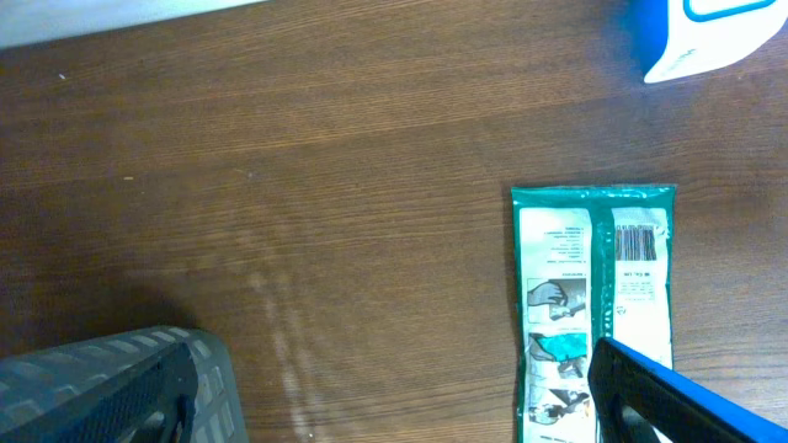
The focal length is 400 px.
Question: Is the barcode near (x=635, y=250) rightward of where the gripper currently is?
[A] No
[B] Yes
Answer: B

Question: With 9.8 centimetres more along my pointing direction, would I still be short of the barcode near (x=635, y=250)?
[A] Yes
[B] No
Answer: A

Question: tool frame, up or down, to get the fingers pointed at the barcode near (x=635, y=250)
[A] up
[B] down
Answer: B

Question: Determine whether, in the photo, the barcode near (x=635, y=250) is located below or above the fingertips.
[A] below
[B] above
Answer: B

